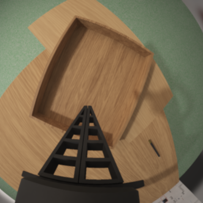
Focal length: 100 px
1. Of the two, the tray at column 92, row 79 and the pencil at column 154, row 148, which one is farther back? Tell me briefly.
The pencil is the farther one.
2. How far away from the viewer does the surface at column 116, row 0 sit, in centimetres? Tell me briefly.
About 106.6 cm.
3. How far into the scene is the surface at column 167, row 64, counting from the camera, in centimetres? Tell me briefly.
Close to 135.6 cm.
